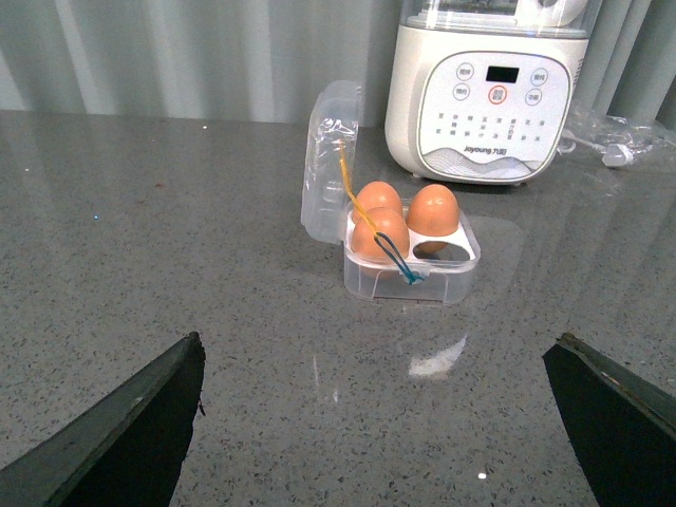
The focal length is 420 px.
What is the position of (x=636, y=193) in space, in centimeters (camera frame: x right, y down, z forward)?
(38.8, -8.6, 54.3)

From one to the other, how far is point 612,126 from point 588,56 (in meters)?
0.122

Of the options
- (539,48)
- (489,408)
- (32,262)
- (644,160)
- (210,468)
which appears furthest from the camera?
(644,160)

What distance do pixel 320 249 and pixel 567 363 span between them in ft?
0.982

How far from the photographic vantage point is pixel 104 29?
66.6cm

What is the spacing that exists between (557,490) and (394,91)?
0.439 meters

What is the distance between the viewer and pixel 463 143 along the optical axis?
1.525ft

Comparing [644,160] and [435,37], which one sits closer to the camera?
[435,37]

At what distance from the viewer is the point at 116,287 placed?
1.053ft

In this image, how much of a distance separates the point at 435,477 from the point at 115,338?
213 mm

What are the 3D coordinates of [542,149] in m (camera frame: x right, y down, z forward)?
(0.227, -0.122, 0.464)

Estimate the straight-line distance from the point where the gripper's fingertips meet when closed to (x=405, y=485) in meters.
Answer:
0.133

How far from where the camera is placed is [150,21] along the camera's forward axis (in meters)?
0.661

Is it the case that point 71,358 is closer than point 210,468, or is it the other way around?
point 210,468

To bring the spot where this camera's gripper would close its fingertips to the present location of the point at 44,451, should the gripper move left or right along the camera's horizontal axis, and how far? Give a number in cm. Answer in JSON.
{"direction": "left", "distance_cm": 5.3}

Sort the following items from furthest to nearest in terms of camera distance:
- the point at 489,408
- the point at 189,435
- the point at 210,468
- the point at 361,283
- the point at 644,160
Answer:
the point at 644,160 > the point at 361,283 > the point at 489,408 > the point at 210,468 > the point at 189,435

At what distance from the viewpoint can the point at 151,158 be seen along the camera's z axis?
0.570 meters

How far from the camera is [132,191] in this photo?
1.555 feet

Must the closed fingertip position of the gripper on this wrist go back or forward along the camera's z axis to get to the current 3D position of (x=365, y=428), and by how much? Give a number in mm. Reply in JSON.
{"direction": "forward", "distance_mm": 124}

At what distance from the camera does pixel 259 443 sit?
0.708ft

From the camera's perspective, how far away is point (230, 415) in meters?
0.229

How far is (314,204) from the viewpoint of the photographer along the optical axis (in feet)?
0.965

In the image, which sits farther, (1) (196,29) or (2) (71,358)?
(1) (196,29)

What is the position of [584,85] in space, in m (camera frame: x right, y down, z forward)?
(0.402, -0.285, 0.680)

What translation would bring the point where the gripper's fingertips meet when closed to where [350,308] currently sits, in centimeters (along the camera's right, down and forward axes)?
(0.0, 1.5, 21.0)

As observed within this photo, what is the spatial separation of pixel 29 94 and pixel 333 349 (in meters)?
0.775

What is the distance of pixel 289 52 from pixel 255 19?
0.231ft
